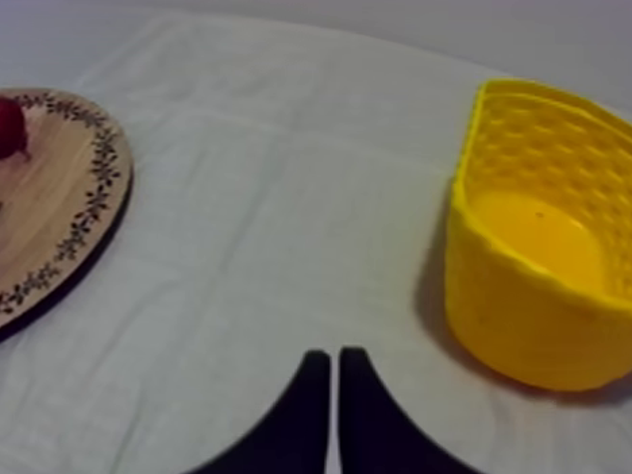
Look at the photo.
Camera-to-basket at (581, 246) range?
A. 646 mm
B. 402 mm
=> B
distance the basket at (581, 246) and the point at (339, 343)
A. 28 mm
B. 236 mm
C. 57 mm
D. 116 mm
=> B
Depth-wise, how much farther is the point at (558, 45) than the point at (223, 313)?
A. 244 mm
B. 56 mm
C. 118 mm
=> A
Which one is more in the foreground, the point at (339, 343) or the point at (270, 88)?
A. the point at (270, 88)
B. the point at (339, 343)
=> B
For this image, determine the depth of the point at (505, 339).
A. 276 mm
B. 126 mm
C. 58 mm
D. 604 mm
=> A
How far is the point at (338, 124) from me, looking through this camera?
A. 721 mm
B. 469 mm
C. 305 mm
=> B
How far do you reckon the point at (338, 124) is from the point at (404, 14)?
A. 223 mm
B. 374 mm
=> A
